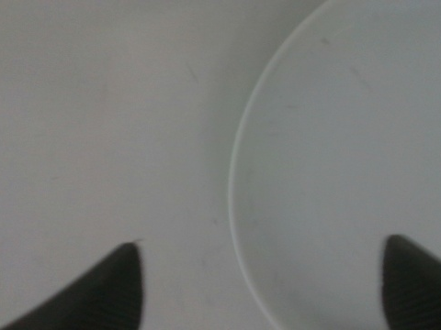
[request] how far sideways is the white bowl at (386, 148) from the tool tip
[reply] Right by 59 mm.
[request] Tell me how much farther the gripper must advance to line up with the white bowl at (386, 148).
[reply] ~79 mm.
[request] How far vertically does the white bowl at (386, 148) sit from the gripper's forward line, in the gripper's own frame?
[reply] Up by 8 mm.
